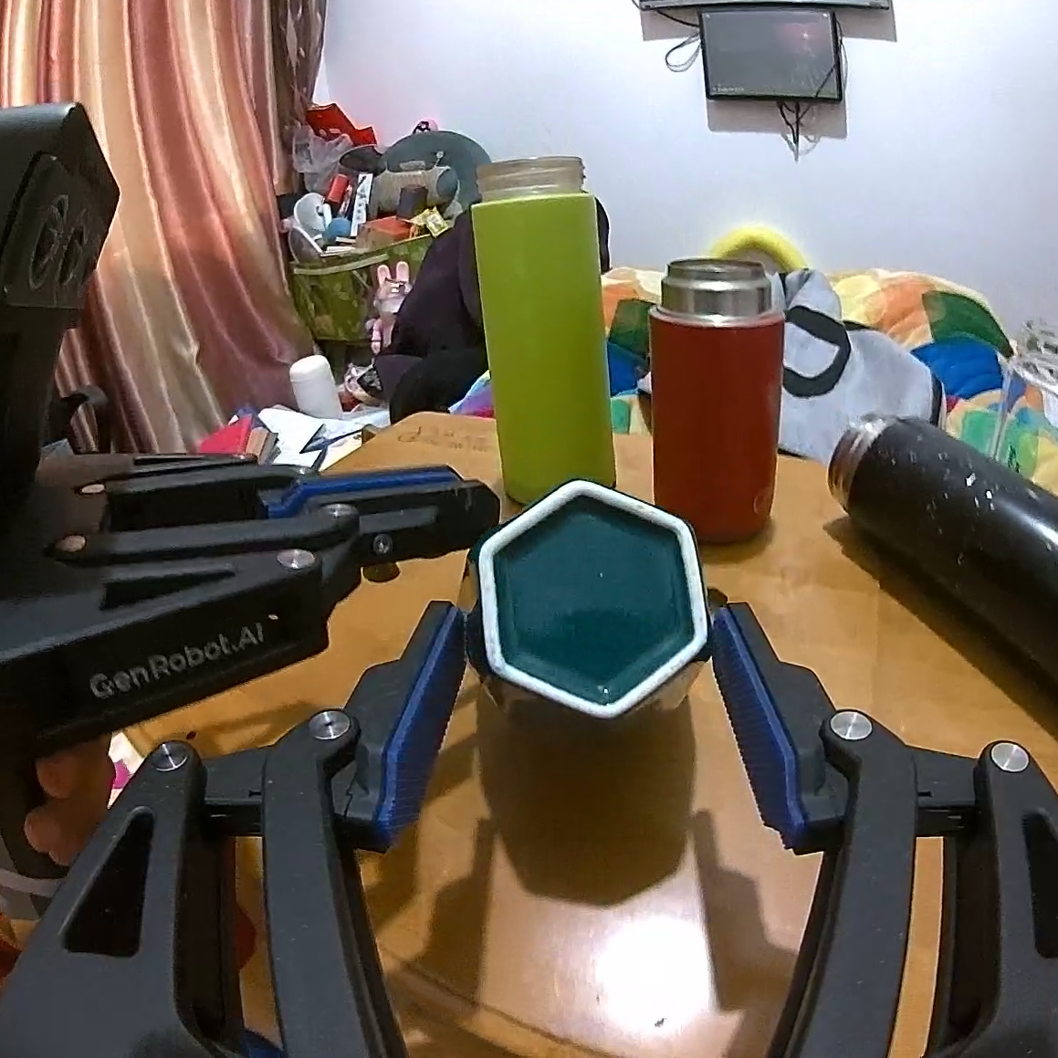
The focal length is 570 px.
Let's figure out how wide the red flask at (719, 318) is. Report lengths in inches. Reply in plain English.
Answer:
The estimated width of the red flask at (719, 318) is 2.3 in.
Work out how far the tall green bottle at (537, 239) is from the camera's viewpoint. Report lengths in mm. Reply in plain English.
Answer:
The camera is separated from the tall green bottle at (537, 239) by 244 mm.
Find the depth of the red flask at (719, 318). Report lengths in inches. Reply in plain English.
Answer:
Looking through the camera, the red flask at (719, 318) is about 8.7 in away.
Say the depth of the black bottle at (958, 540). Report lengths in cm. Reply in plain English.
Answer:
Seen from the camera, the black bottle at (958, 540) lies at a depth of 18.5 cm.
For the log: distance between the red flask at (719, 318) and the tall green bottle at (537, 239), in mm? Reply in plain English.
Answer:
The distance from the red flask at (719, 318) to the tall green bottle at (537, 239) is 92 mm.
